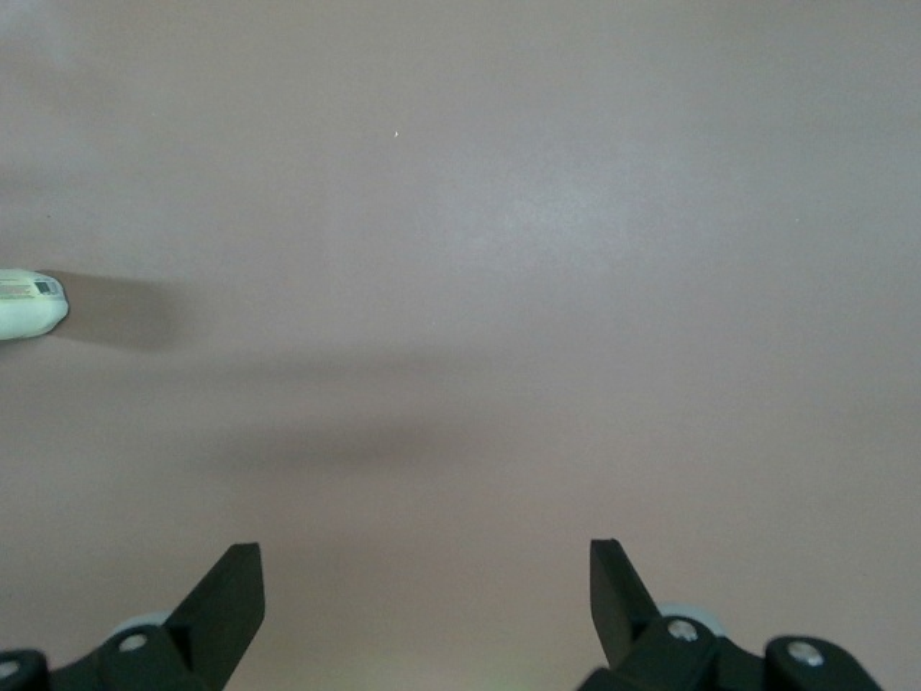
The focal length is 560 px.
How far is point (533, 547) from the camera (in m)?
0.67
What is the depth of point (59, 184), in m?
0.61
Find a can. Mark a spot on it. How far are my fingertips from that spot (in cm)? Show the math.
Where the fingertips would meet: pixel (427, 550), depth ~ 16.4 cm
Can: pixel (29, 305), depth ~ 56.5 cm
Ahead = object depth - fingertip depth = 56.5 - 16.4 = 40.1 cm
Right of the fingertips ~ -43.4 cm
Down from the fingertips ~ -10.3 cm
Straight-line distance = sqrt(ahead**2 + right**2 + down**2) = sqrt(40.1**2 + (-43.4)**2 + (-10.3)**2) = 60.0 cm
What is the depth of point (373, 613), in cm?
68.1
